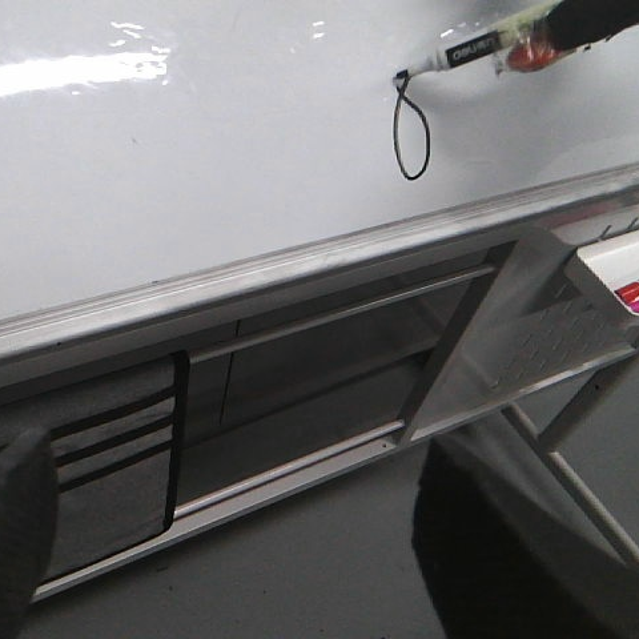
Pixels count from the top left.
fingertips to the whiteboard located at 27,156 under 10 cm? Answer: No.
